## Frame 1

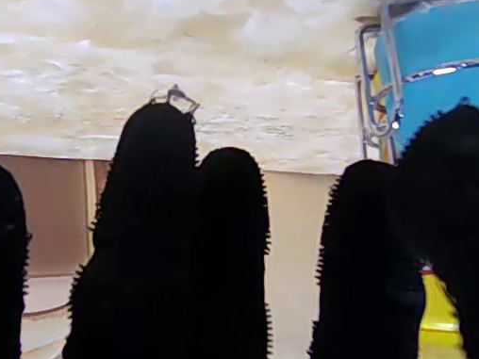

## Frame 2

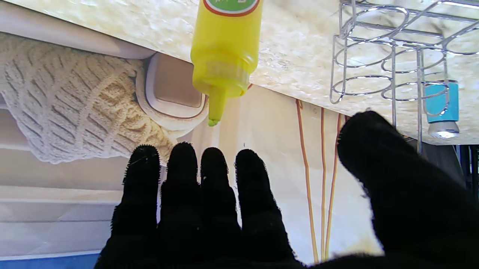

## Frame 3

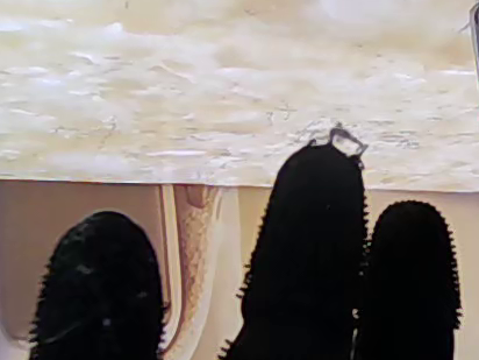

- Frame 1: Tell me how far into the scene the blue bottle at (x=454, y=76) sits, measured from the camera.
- 6.7 in
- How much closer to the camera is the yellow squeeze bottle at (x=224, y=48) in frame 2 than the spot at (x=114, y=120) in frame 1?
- 7.3 in
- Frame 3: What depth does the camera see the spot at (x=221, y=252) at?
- 15.7 in
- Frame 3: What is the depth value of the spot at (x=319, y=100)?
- 11.1 in
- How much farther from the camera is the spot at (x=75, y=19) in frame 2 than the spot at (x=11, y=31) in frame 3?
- 2.9 in
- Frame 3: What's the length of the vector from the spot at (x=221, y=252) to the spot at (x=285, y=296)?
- 12.1 in
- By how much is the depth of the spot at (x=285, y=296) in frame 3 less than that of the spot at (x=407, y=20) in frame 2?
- 5.2 in
